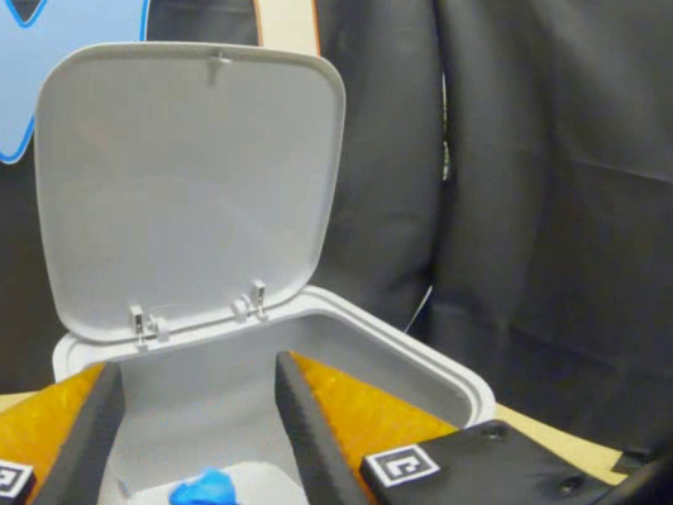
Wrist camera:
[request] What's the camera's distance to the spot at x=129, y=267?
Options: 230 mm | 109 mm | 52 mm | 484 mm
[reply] 230 mm
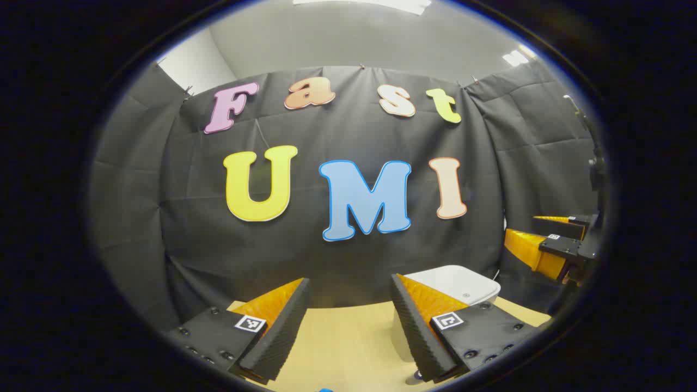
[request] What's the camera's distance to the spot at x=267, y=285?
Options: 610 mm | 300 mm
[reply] 610 mm
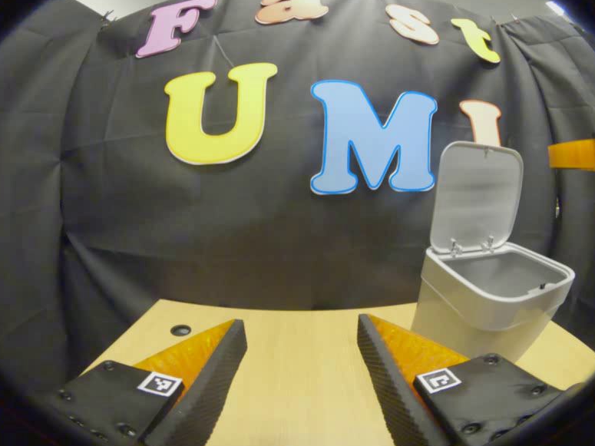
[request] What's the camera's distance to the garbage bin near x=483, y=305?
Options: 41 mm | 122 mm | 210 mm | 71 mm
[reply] 210 mm
